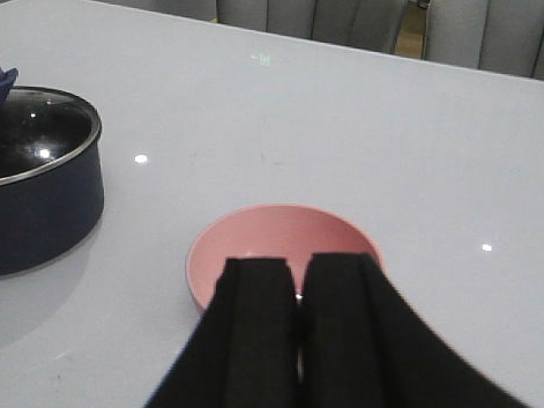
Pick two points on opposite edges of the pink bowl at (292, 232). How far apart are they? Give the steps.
Physical size: about 13.0 cm
Opposite edges: (187, 264), (366, 236)
Size in the image = sqrt((366 - 187)^2 + (264 - 236)^2) = 181 px
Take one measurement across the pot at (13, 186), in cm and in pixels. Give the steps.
Physical size: about 15.8 cm
Opposite edges: (11, 71), (11, 272)
Size in the image = 272 - 71 = 201 px
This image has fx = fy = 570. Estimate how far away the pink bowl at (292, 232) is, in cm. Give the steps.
Depth = focal length * physical size / size in the image = 570 * 13.0 / 181 = 40.9 cm
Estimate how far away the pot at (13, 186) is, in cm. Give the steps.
Depth = focal length * physical size / size in the image = 570 * 15.8 / 201 = 44.8 cm
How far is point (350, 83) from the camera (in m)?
0.80
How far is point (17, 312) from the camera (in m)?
0.42
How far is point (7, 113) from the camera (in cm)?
46.5
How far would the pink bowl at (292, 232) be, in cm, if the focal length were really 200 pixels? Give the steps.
Depth = focal length * physical size / size in the image = 200 * 13.0 / 181 = 14.4 cm
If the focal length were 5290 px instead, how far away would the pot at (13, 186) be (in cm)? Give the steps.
Depth = focal length * physical size / size in the image = 5290 * 15.8 / 201 = 415.8 cm
